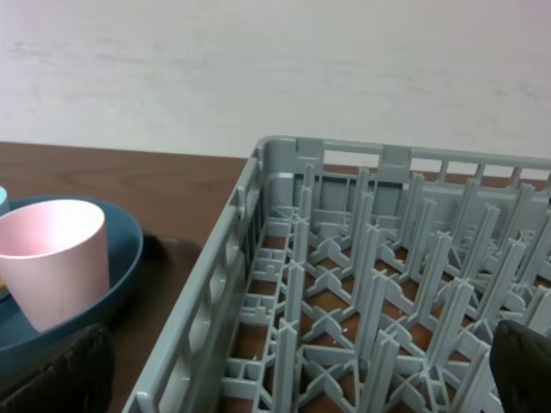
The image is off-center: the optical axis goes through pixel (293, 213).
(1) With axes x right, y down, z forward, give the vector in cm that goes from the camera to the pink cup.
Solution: -18.9, 2.1, 29.5
